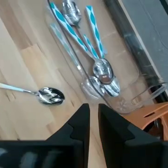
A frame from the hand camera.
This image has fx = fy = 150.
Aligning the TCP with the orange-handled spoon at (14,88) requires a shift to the left.
